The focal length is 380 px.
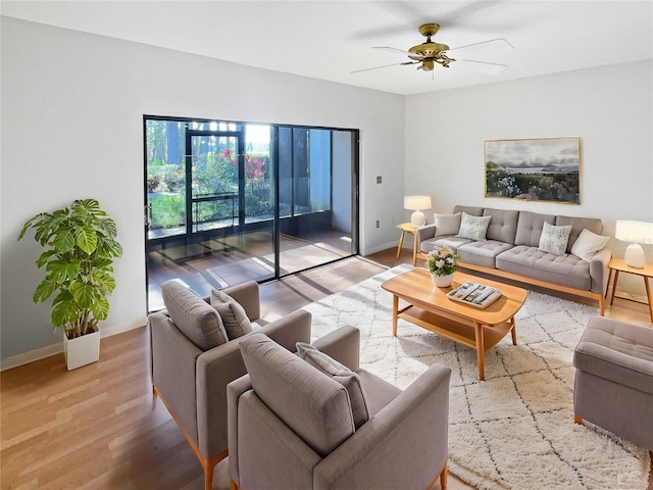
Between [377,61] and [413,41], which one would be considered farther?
[377,61]

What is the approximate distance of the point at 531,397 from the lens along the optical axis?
2.70m

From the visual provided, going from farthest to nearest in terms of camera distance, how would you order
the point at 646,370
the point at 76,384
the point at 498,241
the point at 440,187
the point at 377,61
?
1. the point at 440,187
2. the point at 498,241
3. the point at 377,61
4. the point at 76,384
5. the point at 646,370

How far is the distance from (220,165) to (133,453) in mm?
3210

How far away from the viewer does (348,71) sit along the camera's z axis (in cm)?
486

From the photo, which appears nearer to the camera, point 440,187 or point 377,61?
point 377,61

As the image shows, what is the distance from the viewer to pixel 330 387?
54.8 inches

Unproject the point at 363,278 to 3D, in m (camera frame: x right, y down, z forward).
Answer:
(0.52, 0.46, 5.36)

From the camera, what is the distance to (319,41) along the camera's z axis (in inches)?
140

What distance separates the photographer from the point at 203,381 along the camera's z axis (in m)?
1.90

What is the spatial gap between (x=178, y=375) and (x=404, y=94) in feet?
19.9

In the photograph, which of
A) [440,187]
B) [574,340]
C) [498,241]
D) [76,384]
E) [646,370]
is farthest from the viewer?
[440,187]

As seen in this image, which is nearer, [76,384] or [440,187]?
[76,384]

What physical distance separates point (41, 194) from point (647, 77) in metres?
6.32

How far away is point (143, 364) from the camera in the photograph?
3184 mm

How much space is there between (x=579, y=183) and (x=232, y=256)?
462cm

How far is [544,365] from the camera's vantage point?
122 inches

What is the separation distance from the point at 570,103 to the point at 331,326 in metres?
4.23

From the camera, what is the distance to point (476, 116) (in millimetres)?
5914

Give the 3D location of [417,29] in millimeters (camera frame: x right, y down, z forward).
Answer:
(782, -1848, 3277)

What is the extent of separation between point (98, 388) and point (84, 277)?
868 mm

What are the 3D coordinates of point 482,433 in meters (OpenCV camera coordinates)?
(0.96, 1.16, 2.36)

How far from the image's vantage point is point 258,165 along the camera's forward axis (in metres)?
4.95
